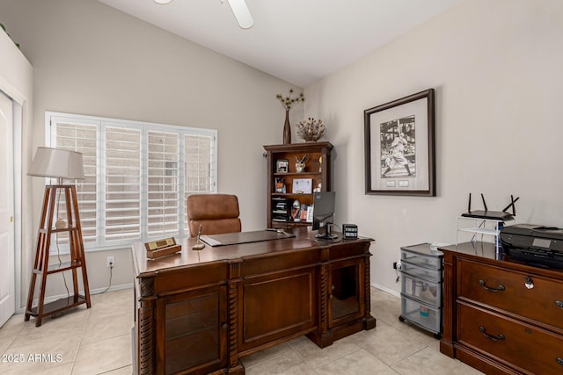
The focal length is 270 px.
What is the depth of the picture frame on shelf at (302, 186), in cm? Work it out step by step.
Edges: (292, 186), (312, 186)
Physical size: about 30.4 cm
Size in pixels = 312 - 292 = 20 px
Depth = focal length * physical size / size in pixels = 270 * 30.4 / 20 = 410.4 cm
